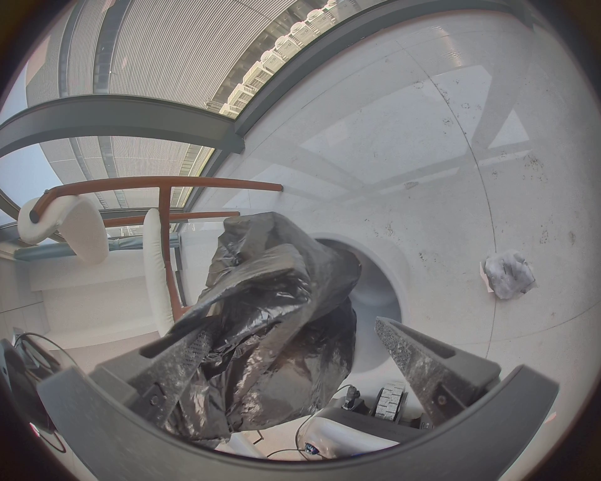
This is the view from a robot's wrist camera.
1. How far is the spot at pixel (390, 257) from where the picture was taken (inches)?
14.4 inches
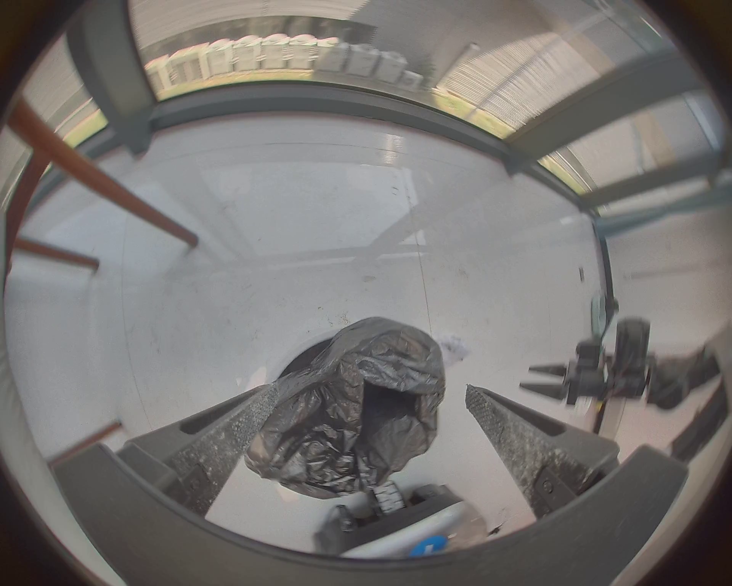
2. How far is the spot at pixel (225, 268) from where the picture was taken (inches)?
15.1 inches
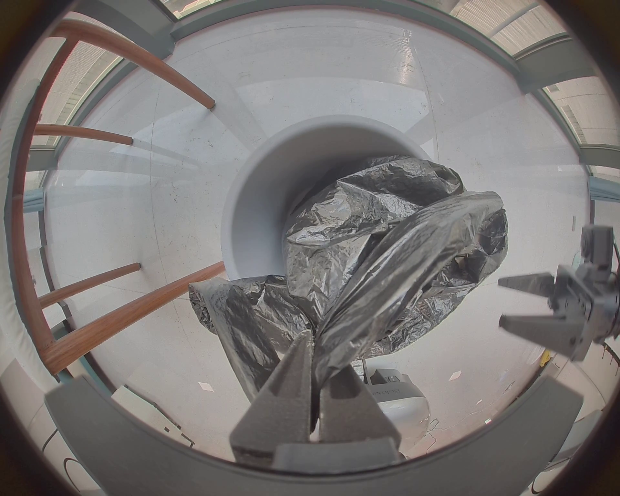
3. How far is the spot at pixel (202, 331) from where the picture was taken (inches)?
18.6 inches
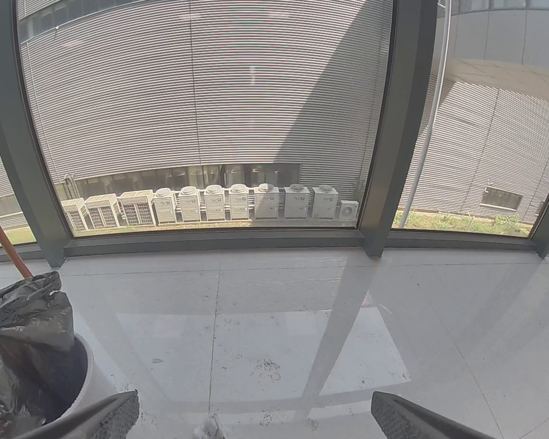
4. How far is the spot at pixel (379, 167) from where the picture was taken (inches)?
38.9 inches
